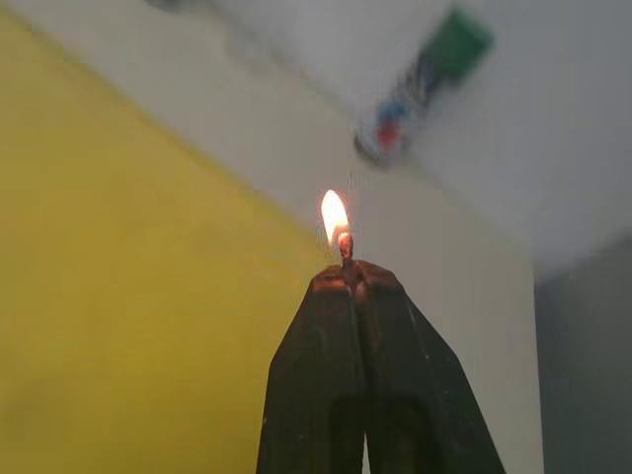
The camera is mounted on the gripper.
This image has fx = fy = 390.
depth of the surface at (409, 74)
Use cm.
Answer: 45.2 cm
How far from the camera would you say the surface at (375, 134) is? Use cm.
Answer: 50.7 cm
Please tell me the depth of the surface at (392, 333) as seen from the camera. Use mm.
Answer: 68 mm
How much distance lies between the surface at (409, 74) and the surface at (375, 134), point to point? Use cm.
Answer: 8.5 cm
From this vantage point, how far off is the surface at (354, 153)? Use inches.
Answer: 18.9 in
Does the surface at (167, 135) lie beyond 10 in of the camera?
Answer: yes
